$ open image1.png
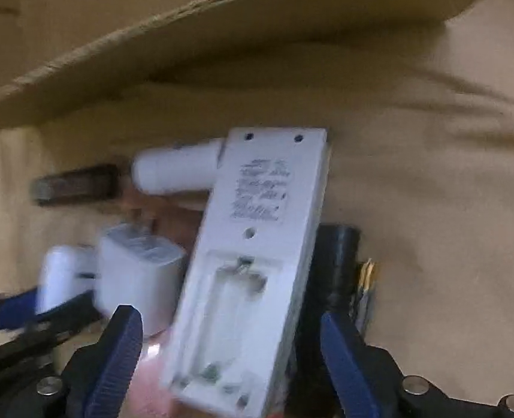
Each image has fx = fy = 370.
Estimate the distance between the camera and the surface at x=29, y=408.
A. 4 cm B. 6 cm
B
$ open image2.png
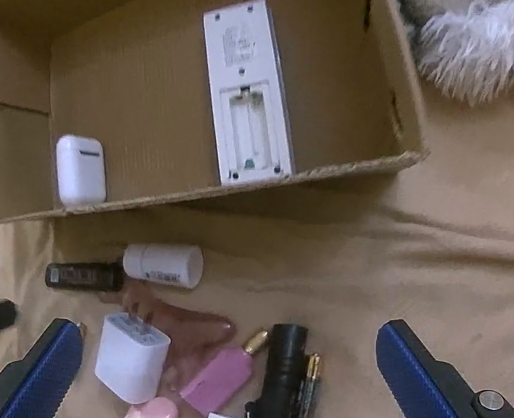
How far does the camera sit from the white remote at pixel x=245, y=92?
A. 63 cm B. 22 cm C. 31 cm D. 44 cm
B
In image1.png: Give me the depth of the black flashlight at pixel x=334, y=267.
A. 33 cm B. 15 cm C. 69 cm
B
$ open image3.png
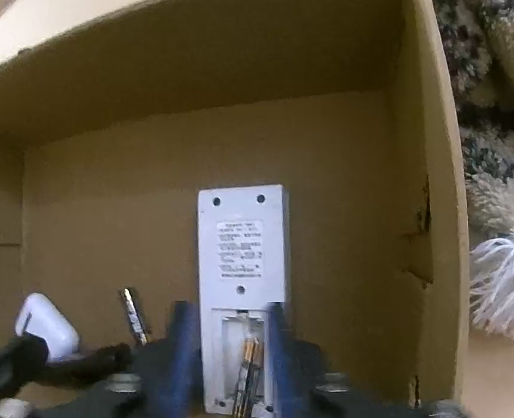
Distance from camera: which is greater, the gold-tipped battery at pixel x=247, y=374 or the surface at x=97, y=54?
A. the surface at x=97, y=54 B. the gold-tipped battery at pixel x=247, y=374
B
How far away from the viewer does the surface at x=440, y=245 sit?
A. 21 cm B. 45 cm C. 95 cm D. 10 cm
D
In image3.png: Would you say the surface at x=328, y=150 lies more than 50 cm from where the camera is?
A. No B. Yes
A
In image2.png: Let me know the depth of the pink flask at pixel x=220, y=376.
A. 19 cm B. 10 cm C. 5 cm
A
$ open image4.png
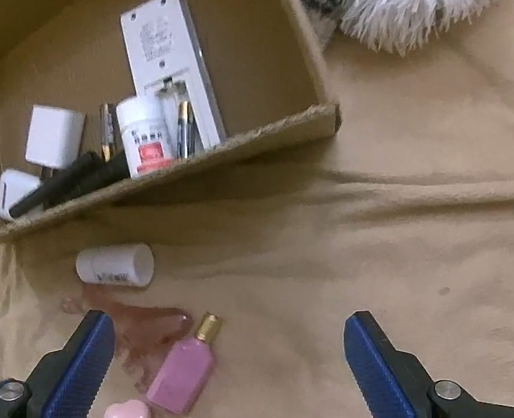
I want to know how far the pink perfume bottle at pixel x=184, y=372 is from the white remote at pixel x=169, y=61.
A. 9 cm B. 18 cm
B
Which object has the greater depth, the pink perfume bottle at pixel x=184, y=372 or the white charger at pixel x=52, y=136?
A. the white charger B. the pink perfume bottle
A
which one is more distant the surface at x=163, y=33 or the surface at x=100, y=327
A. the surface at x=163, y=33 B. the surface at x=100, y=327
A
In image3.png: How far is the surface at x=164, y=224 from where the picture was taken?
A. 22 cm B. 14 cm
A
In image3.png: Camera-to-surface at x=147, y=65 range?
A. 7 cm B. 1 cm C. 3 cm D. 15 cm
D
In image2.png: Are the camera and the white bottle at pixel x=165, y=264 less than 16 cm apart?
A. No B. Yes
A
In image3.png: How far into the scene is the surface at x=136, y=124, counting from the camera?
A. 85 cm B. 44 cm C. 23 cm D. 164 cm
C
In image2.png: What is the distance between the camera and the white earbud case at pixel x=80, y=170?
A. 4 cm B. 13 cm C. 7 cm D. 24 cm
D
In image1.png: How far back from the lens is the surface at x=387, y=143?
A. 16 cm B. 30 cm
A
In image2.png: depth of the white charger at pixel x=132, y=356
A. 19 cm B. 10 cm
A
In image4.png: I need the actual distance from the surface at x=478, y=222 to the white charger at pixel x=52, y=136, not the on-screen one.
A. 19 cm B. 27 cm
B
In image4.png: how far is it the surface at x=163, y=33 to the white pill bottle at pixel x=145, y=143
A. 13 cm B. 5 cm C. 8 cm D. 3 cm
C
